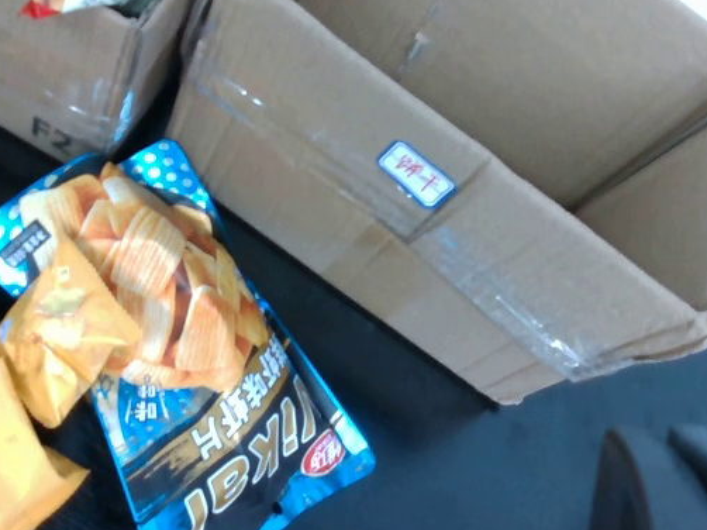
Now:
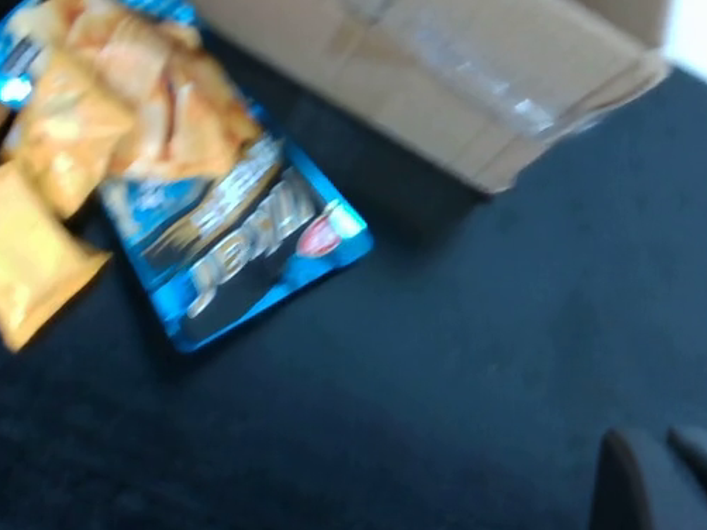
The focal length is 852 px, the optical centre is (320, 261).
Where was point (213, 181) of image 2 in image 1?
[218, 394]
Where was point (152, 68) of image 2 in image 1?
[165, 265]
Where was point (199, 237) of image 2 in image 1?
[197, 461]
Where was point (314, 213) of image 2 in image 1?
[318, 428]
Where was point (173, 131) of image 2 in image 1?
[180, 334]
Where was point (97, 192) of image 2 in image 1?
[88, 395]
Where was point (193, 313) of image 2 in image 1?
out of view
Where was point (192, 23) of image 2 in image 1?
[206, 209]
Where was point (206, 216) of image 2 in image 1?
[206, 435]
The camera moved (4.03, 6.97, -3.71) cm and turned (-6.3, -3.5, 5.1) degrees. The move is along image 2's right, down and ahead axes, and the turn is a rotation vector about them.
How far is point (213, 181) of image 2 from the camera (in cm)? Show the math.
Same point in image 1: (218, 394)
Lens distortion: small
Corrected for the turn = (218, 394) rotated by (6.3, 3.5, -5.1) degrees = (279, 305)
Parallax in y = 305 - 181 = 124 px
Pixels from centre = 305 - 261 = 44 px
Depth = (focal length × move down - pixels from centre × move ahead) / parallax = (852 × 6.97 - 44 × (-3.71)) / 124 = (5938.44 - (-163.24)) / 124 = 6101.68 / 124 = 49.2 cm
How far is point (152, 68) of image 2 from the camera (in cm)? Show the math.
Same point in image 1: (165, 265)
Lens distortion: small
Corrected for the turn = (165, 265) rotated by (6.3, 3.5, -5.1) degrees = (214, 183)
Parallax in y = 183 - 68 = 115 px
Pixels from centre = 183 - 261 = -78 px
Depth = (focal length × move down - pixels from centre × move ahead) / parallax = (852 × 6.97 - (-78) × (-3.71)) / 115 = (5938.44 - 289.38) / 115 = 5649.06 / 115 = 49.1 cm
